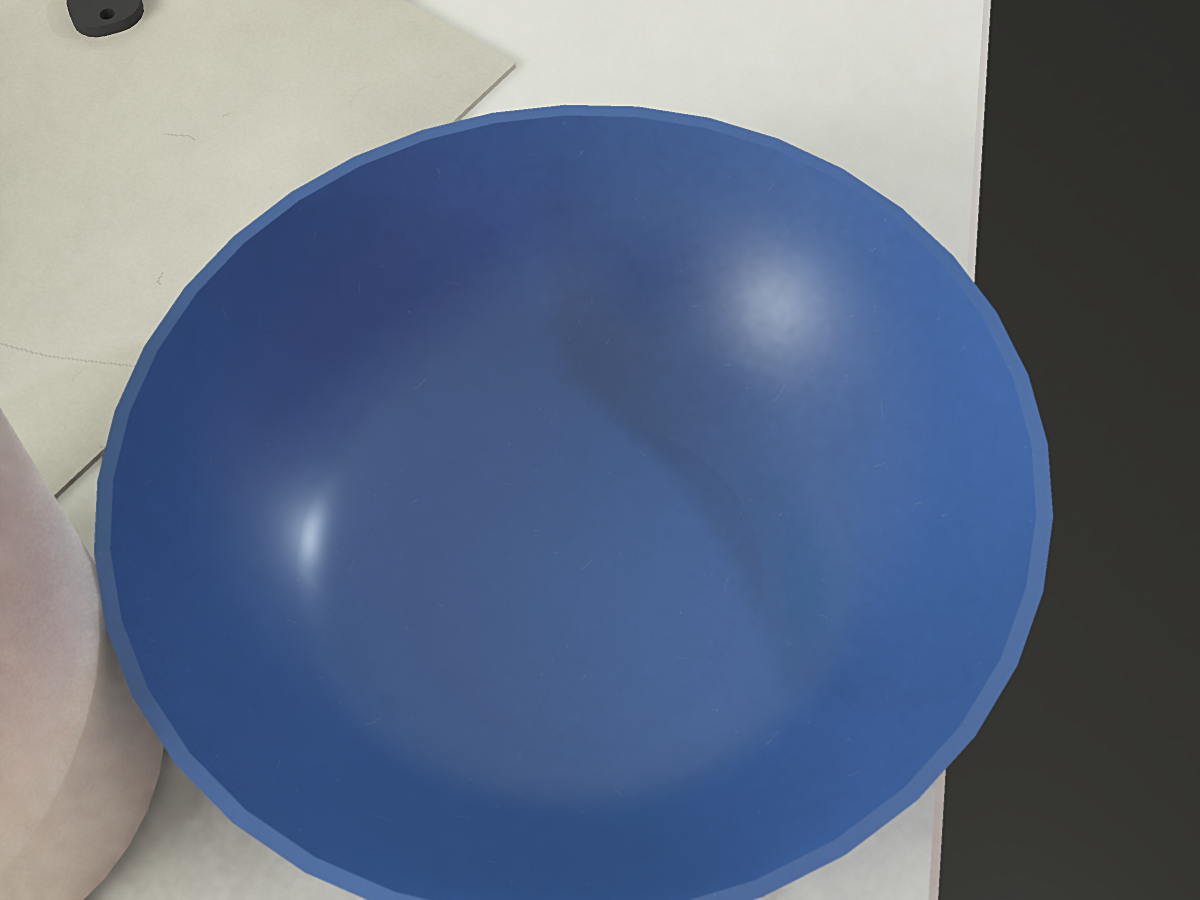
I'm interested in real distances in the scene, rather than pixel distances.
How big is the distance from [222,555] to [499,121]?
0.108m

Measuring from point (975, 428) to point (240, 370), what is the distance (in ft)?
0.490

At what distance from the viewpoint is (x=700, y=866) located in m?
0.312

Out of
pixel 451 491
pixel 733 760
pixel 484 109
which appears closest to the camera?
pixel 733 760

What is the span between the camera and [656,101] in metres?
0.443

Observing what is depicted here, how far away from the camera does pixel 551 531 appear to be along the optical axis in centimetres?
37.6

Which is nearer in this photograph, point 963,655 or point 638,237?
point 963,655

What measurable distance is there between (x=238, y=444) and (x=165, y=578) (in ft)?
0.124

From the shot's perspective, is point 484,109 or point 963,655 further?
point 484,109

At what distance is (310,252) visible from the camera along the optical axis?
1.225ft

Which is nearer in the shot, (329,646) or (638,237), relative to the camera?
(329,646)

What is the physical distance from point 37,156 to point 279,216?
0.107 meters

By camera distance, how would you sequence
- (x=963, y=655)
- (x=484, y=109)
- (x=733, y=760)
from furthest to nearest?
(x=484, y=109)
(x=733, y=760)
(x=963, y=655)

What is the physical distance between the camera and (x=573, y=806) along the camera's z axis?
0.340 m

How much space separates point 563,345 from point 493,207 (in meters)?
0.034

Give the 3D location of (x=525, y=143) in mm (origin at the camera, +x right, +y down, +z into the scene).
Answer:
(-16, -66, 380)

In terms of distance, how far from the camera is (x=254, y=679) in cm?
34.1

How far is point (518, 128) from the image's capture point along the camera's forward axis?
1.239ft

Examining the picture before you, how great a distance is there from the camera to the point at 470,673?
1.180 feet

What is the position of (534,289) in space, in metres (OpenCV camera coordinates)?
(-0.014, -0.035, 0.392)

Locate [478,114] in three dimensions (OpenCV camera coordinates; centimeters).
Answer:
(-3.0, -8.4, 44.4)

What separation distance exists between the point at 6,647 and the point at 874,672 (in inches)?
6.26

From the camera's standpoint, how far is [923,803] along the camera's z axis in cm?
34.6
